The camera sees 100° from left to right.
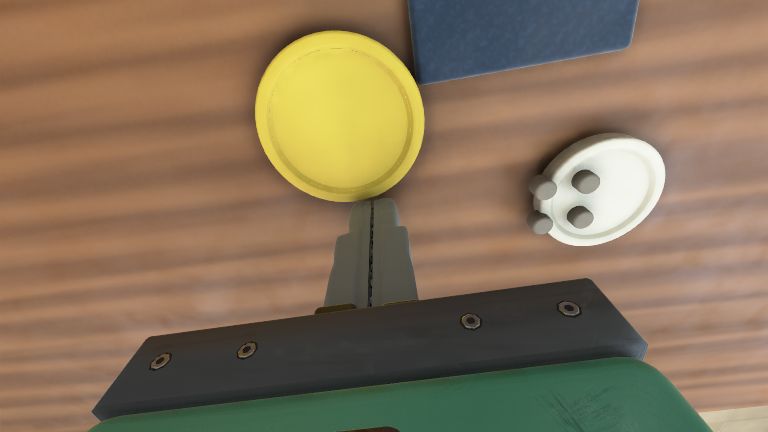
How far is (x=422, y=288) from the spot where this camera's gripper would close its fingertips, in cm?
6.6

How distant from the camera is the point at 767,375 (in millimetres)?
254

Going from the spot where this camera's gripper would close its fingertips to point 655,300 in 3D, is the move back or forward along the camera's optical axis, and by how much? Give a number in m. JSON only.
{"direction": "forward", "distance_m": 0.047}

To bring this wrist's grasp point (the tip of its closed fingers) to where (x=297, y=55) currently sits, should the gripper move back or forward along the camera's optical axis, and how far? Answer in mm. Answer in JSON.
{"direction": "back", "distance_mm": 38}

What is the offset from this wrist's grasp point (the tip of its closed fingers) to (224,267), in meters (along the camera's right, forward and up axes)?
(-0.091, 0.027, -0.030)

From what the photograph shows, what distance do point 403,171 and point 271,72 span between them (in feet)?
0.229

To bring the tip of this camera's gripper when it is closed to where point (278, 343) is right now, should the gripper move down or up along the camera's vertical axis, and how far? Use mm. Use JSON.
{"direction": "down", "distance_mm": 29}

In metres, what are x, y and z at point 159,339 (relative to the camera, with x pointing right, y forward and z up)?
(-0.056, 0.080, -0.031)

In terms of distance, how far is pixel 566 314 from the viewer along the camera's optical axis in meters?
0.067

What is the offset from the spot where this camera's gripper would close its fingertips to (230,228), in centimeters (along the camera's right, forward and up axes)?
(-8.1, 1.4, -0.7)

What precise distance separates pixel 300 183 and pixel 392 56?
0.070 m

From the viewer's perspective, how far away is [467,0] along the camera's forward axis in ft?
0.405

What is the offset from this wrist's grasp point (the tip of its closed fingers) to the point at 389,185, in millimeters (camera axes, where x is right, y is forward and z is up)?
(7, -9, 15)

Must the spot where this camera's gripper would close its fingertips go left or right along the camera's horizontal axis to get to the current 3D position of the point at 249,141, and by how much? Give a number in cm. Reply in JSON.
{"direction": "left", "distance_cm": 6.1}

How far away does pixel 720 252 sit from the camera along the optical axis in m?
0.193

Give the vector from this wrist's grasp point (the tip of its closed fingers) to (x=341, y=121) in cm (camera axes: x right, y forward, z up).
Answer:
(-1.5, -2.3, 4.2)

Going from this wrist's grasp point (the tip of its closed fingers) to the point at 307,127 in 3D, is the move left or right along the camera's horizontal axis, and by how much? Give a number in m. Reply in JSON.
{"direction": "left", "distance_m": 0.030}

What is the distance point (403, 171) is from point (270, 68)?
71 mm

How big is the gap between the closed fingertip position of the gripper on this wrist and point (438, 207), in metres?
0.035

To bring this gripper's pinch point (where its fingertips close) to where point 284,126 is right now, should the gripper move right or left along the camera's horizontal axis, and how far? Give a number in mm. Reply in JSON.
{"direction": "left", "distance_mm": 40}
